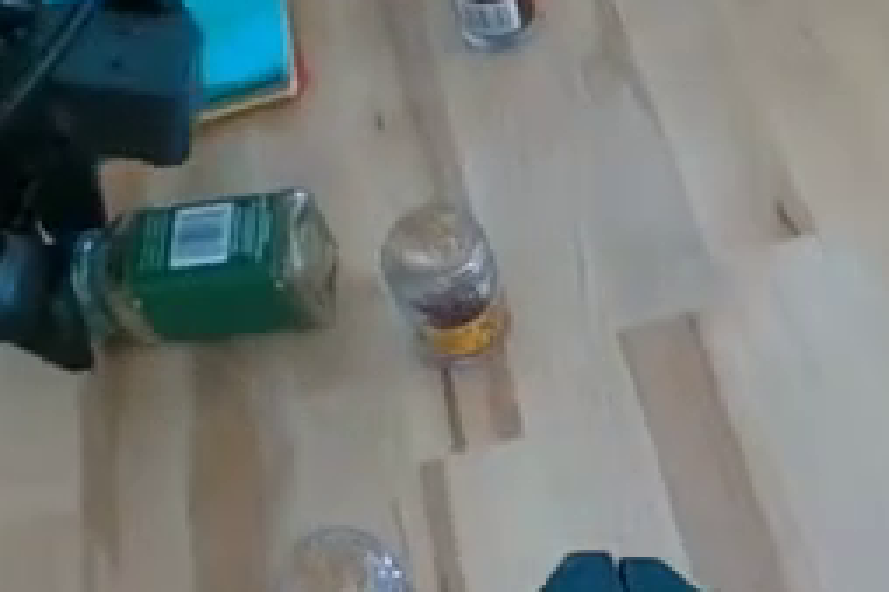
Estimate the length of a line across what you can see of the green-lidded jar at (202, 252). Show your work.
Physical span ≈ 5.3 cm
Opposite edges: (197, 205), (213, 337)
Span in pixels = √((213 − 197)² + (337 − 205)²) = 133 px
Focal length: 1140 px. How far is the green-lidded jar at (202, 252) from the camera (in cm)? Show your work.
Depth = focal length × physical span / span in pixels = 1140 × 5.3 / 133 = 45.4 cm
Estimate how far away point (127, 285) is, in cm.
44.6
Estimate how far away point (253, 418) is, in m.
0.452
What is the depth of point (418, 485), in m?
0.426
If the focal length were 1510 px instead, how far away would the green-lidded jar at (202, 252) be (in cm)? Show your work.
Depth = focal length × physical span / span in pixels = 1510 × 5.3 / 133 = 60.2 cm
